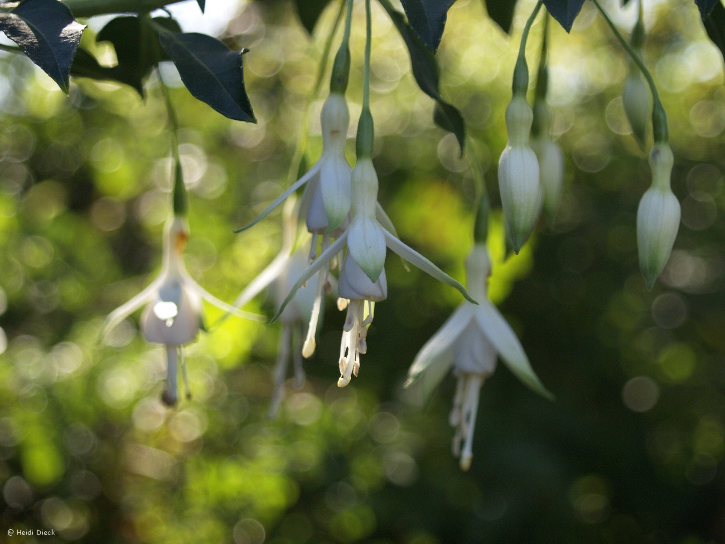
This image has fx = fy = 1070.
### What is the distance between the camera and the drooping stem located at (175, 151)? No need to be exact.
23cm.

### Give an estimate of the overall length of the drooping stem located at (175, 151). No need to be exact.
4cm.

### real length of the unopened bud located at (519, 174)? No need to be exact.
3cm.

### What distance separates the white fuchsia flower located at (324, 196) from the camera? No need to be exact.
21cm.

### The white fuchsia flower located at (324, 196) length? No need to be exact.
5cm.

